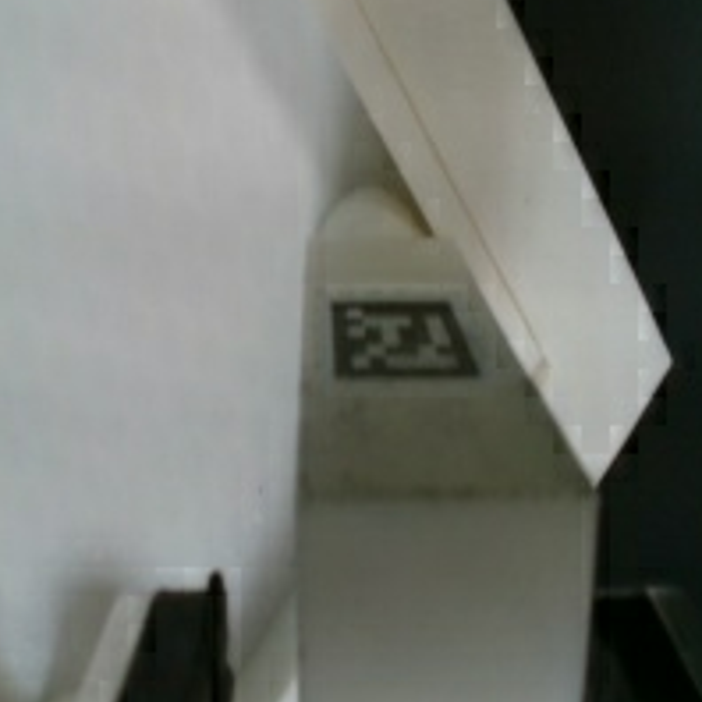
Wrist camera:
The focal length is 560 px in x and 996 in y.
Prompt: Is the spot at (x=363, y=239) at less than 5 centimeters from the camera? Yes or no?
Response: no

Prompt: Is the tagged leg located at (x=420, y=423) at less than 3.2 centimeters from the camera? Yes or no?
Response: no

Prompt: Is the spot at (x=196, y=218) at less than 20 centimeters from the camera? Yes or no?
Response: yes

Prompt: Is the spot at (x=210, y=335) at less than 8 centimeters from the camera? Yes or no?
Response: no

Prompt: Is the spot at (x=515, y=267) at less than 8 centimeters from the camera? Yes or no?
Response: no

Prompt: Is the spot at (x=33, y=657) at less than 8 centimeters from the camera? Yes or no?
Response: no

